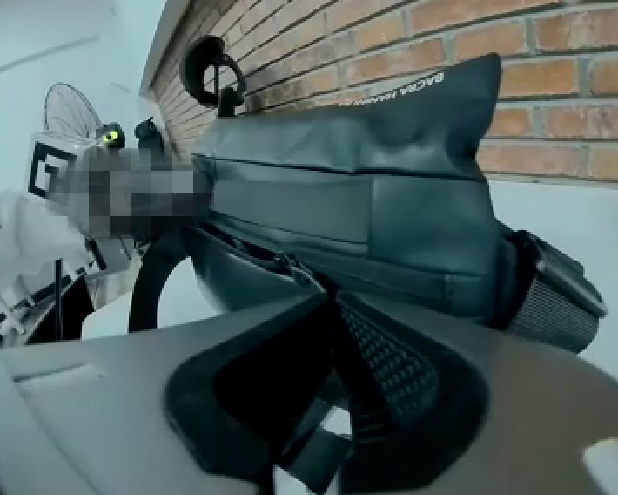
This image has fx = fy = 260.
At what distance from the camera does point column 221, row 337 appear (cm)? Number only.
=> 8.4
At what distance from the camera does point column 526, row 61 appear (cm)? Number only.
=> 21.3
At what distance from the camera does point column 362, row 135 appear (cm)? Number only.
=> 13.0
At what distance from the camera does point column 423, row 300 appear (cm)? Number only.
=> 12.1
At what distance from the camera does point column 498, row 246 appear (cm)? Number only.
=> 10.0
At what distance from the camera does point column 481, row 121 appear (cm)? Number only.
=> 9.3
